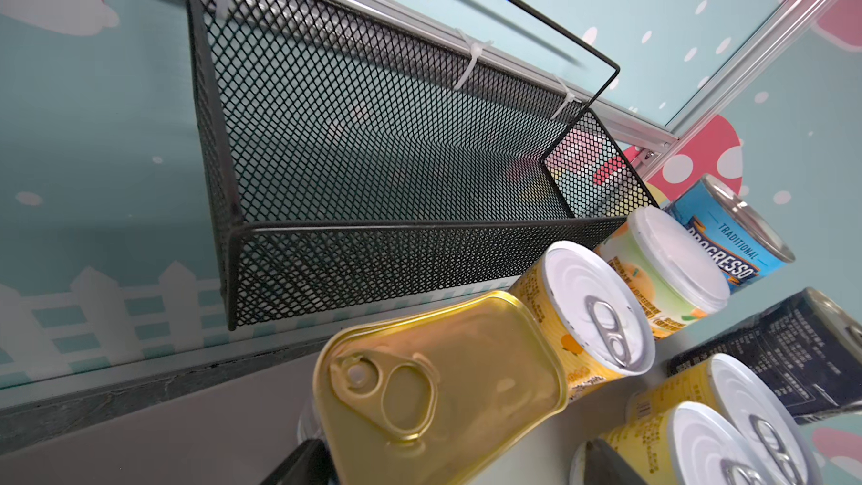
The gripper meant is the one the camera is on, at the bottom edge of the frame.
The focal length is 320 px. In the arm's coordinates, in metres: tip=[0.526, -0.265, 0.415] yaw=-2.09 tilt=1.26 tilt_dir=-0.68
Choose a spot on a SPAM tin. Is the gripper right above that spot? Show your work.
SPAM tin: at (459, 377)
Where the gripper would land: (443, 464)
Offset right in the image ≈ 0.005 m
Offset up in the image ≈ 0.027 m
Image right, in the arm's axes = (cos(yaw), sin(yaw)) = (cos(-2.09), sin(-2.09)) = (-0.496, -0.868)
Image up, in the arm's axes = (-sin(yaw), cos(yaw)) = (0.868, -0.496)
Move = offset right · image right + offset up · image up = 0.005 · (-0.496, -0.868) + 0.027 · (0.868, -0.496) = (0.021, -0.018) m
New position = tip + move = (0.526, -0.265) + (0.021, -0.018) = (0.547, -0.283) m
Length of the move = √(0.021² + (-0.018)²) = 0.028 m
Lined up (within 0.02 m)? 0.028 ≥ 0.02, so no
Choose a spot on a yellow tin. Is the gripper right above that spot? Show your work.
Yellow tin: at (597, 307)
Where the gripper would land: (443, 464)
Offset right in the image ≈ 0.081 m
Offset up in the image ≈ 0.075 m
Image right, in the arm's axes = (cos(yaw), sin(yaw)) = (cos(-2.09), sin(-2.09)) = (-0.496, -0.868)
Image up, in the arm's axes = (-sin(yaw), cos(yaw)) = (0.868, -0.496)
Move = offset right · image right + offset up · image up = 0.081 · (-0.496, -0.868) + 0.075 · (0.868, -0.496) = (0.025, -0.108) m
New position = tip + move = (0.526, -0.265) + (0.025, -0.108) = (0.551, -0.373) m
Length of the move = √(0.025² + (-0.108)²) = 0.111 m
Lined up (within 0.02 m)? 0.111 ≥ 0.02, so no
